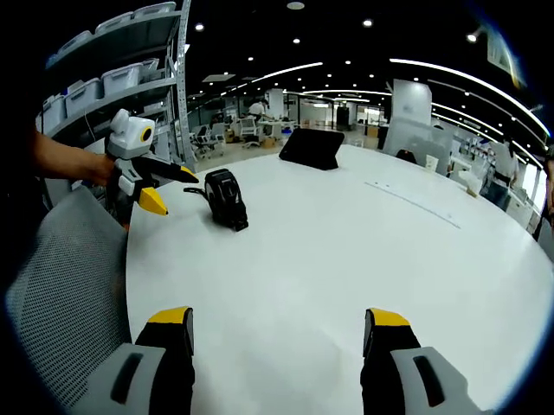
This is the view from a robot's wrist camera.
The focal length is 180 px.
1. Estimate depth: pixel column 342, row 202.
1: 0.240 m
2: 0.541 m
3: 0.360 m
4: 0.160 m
3: 0.360 m
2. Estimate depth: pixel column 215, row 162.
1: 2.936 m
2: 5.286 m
1: 2.936 m
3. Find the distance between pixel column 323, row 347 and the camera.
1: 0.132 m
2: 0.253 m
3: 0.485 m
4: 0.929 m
1: 0.132 m
